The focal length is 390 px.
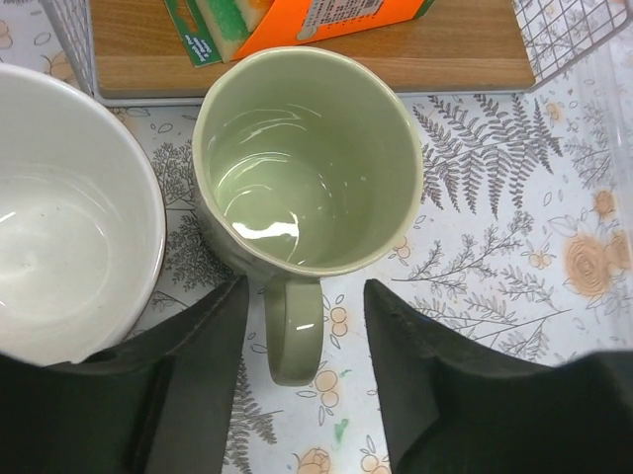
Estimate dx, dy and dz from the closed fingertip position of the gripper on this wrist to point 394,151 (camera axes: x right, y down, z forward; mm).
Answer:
(37, -55, 13)

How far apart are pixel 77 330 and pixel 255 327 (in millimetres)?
86

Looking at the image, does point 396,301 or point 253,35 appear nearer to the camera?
point 396,301

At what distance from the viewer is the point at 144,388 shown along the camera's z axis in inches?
2.23

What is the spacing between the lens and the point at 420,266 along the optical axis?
0.24 metres

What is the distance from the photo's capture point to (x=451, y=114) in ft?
0.89

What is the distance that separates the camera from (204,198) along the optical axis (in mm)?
126

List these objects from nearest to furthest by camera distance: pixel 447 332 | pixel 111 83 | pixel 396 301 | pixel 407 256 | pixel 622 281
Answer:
pixel 447 332
pixel 396 301
pixel 111 83
pixel 407 256
pixel 622 281

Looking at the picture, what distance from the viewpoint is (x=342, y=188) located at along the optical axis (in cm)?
20.9

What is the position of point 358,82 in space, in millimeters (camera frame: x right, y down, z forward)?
(20, -64, 155)

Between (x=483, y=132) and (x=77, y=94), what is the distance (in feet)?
0.82

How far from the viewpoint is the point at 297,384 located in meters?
0.15

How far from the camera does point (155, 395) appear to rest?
60mm

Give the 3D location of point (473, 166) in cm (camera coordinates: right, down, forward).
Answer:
(11.4, -5.1, 26.8)

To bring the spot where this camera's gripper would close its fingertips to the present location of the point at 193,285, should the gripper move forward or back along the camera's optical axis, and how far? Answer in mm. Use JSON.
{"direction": "forward", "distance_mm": 55}

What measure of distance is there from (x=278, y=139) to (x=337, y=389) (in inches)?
5.49

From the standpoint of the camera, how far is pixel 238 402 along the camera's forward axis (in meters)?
0.20

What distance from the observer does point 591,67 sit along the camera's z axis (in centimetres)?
32.0

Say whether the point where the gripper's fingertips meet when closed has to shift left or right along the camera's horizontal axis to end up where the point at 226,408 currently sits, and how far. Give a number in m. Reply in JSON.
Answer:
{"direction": "left", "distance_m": 0.022}

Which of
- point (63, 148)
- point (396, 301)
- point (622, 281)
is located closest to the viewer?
point (396, 301)

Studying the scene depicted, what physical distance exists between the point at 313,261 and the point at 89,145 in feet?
0.41

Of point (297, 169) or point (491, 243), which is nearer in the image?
point (297, 169)

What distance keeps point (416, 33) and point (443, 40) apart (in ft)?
0.07

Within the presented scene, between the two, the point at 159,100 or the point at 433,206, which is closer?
the point at 159,100

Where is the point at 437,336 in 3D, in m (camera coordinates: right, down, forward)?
(0.030, 0.022, 0.089)

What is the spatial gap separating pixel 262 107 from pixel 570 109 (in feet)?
0.88

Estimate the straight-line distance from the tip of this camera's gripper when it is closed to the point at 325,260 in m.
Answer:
0.06
